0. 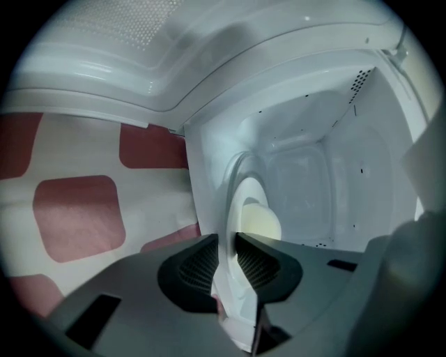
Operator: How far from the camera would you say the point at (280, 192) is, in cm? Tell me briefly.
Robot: Somewhere near 28.7 centimetres.
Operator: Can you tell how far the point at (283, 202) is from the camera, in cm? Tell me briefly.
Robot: I'd estimate 28.3 centimetres.
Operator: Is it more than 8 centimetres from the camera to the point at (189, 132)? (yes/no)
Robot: yes
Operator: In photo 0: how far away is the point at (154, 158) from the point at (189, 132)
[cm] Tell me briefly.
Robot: They're about 4.9 centimetres apart.
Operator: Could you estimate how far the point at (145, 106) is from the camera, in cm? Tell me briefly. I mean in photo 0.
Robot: 6.4 centimetres, roughly.
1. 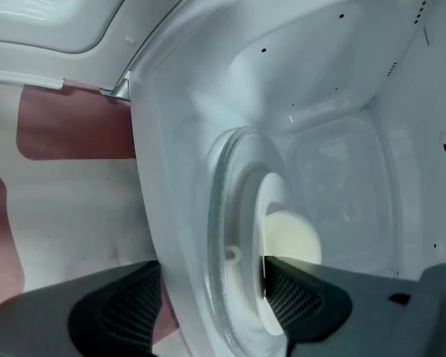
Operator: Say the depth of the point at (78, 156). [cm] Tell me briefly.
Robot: About 7.0 centimetres.
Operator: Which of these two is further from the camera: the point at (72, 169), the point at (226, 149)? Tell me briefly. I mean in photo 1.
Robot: The point at (226, 149).
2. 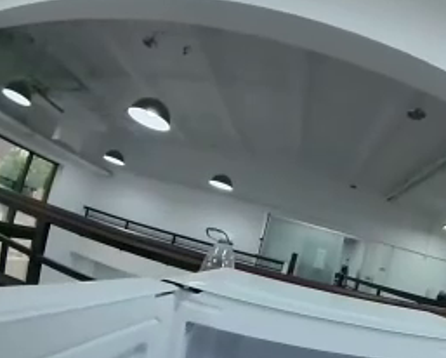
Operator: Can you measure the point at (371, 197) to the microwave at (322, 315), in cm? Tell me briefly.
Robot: Approximately 500.3 centimetres.
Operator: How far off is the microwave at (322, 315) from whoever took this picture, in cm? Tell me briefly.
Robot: Roughly 20.3 centimetres from the viewpoint.
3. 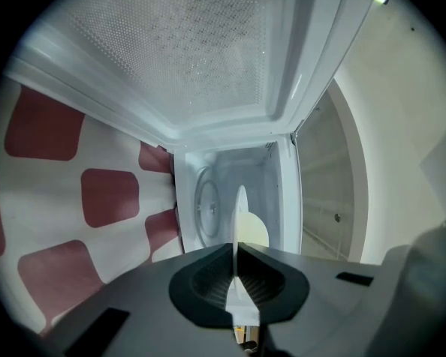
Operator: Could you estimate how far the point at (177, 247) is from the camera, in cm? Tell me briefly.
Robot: The depth is 21.9 centimetres.
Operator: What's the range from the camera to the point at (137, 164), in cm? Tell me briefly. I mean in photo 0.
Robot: About 8.8 centimetres from the camera.
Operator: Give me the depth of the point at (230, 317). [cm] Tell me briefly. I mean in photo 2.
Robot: I'd say 22.3 centimetres.
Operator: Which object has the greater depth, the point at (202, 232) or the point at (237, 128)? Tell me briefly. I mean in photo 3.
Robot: The point at (202, 232) is further away.
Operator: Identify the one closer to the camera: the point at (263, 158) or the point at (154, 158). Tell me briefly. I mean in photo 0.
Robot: It looks like the point at (154, 158) is nearer.
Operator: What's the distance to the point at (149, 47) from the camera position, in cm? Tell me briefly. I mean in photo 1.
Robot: 5.9 centimetres or so.
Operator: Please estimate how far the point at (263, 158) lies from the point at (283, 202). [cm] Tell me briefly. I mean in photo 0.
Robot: Somewhere around 13.9 centimetres.
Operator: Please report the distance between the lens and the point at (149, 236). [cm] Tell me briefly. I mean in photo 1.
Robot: The point at (149, 236) sits about 9.7 centimetres away.
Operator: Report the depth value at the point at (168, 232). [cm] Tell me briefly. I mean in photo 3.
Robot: The point at (168, 232) sits about 20.5 centimetres away.
